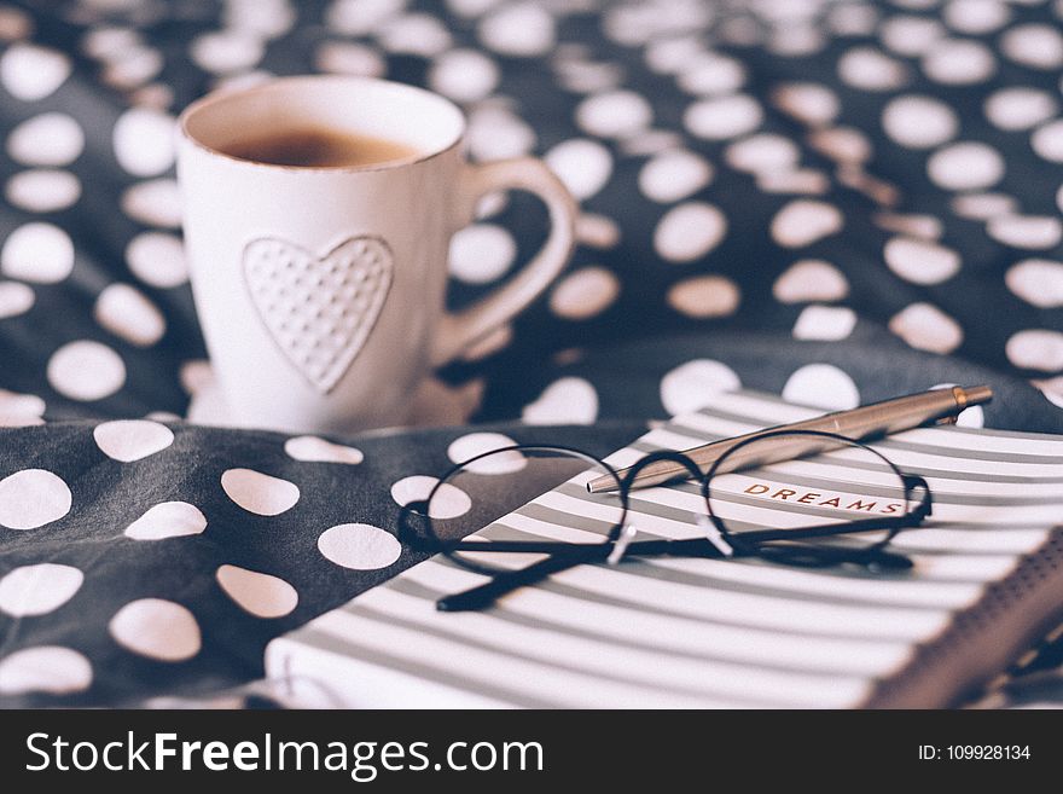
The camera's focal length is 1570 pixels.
How far should the jaws open to grab the white mug at (341, 250)? [cm] Answer: Roughly 10.4 cm.
Please report the distance between the lens and the white mug at (341, 250). [cm] Answer: Roughly 43.8 cm from the viewpoint.
Give your best guess for how wide the mug handle is. [cm] Answer: I'd put it at 3.4 cm.
What is the distance between the camera and the mug handle? [cm] Answer: Its depth is about 49.4 cm.
